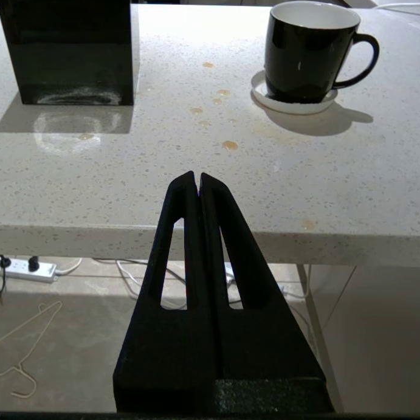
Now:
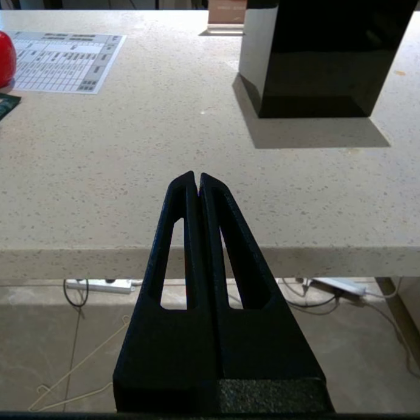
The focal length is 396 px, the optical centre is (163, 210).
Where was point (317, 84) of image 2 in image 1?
[65, 71]
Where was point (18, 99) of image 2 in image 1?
out of view
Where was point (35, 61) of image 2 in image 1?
out of view
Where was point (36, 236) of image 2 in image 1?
out of view
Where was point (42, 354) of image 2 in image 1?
out of view
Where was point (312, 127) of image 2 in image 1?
[68, 113]
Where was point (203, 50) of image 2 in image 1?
hidden
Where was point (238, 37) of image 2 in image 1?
hidden
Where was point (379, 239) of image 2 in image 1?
[28, 218]
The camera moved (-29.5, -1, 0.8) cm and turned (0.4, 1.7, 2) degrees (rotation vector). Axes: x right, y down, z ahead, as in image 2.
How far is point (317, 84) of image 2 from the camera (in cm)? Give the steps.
In image 1: (65, 71)
Lens distortion: small
With the camera's turn undone = (65, 71) rotated by (-0.4, -1.7, -2) degrees = (48, 77)
Parallax in x = 48 − 317 = -269 px
Pixels from centre = 48 − 163 = -115 px
Depth = (focal length × move right − pixels from centre × move ahead) ÷ parallax = (396 × (-29.5) − (-115) × 0.8) ÷ (-269) = (-11682 − (-92)) ÷ (-269) = -11590 ÷ (-269) = 43.1 cm
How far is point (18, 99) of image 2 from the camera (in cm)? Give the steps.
In image 1: out of view, so can't triangulate
Depth ≈ 48.0 cm
